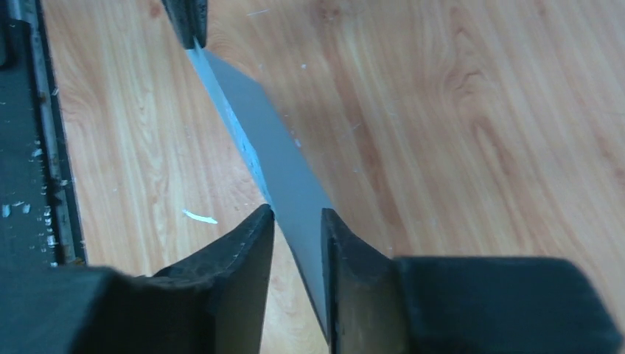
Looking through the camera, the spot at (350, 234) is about 10.6 centimeters away.
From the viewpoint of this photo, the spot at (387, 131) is 26.6 centimeters away.
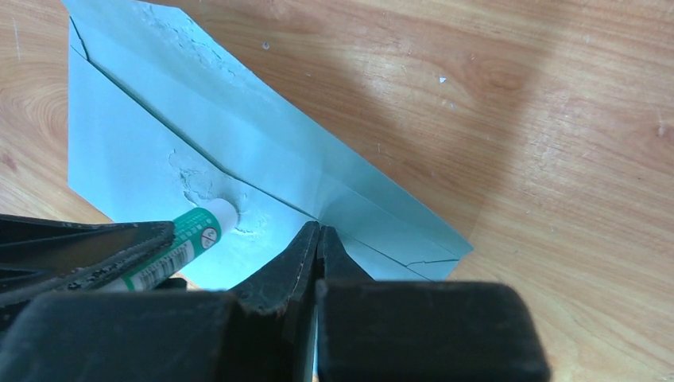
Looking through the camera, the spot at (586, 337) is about 12.1 centimeters away.
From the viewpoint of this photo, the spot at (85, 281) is 10.1 centimeters away.
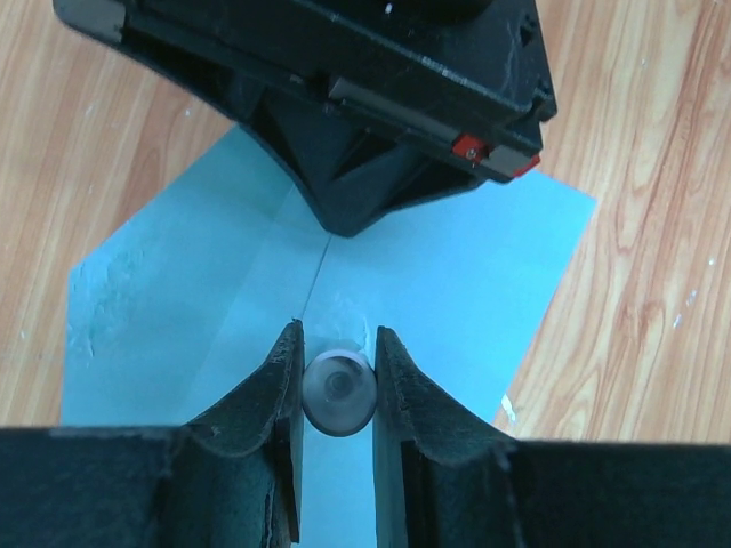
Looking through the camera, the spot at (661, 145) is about 20.1 centimeters away.
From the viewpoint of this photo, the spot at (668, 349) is 19.6 centimeters away.
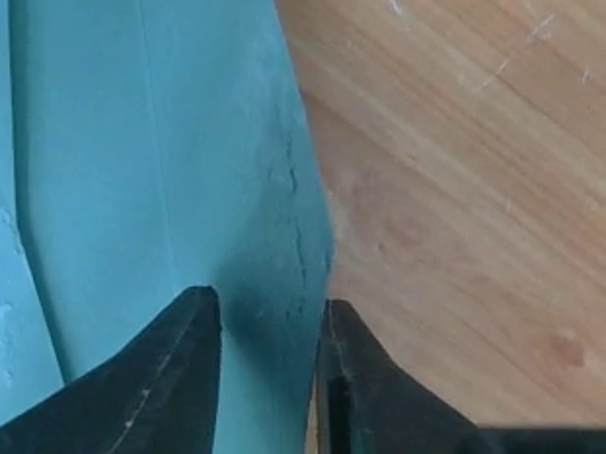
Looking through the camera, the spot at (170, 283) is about 16.5 centimeters away.
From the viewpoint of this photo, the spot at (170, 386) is 10.4 centimeters away.
